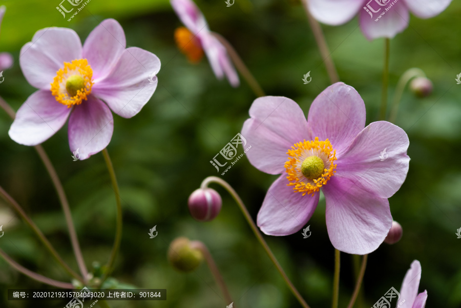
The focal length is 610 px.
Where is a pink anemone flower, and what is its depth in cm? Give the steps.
Pixel: (328, 166)
Edges: (254, 101), (391, 223)
Span in the image = √((391 - 254)² + (223 - 101)²) = 183 px
Physical span ≈ 6.0 cm
Depth = focal length · physical span / span in the image = 610 · 6.0 / 183 = 20.0 cm
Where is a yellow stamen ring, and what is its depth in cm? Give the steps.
Pixel: (310, 165)
Edges: (295, 192), (327, 139)
Span in the image = √((327 - 295)² + (192 - 139)²) = 62 px
Physical span ≈ 2.1 cm
Depth = focal length · physical span / span in the image = 610 · 2.1 / 62 = 20.7 cm
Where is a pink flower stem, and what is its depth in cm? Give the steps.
Pixel: (384, 80)
Edges: (381, 120), (388, 39)
Span in the image = √((388 - 381)² + (120 - 39)²) = 81 px
Physical span ≈ 3.0 cm
Depth = focal length · physical span / span in the image = 610 · 3.0 / 81 = 22.6 cm
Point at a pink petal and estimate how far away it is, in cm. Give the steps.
Pixel: (355, 217)
Edges: (331, 178), (375, 249)
Span in the image = √((375 - 331)² + (249 - 178)²) = 84 px
Physical span ≈ 2.7 cm
Depth = focal length · physical span / span in the image = 610 · 2.7 / 84 = 19.6 cm
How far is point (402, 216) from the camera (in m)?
0.320
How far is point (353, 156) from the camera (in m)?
0.198
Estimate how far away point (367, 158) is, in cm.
19.4
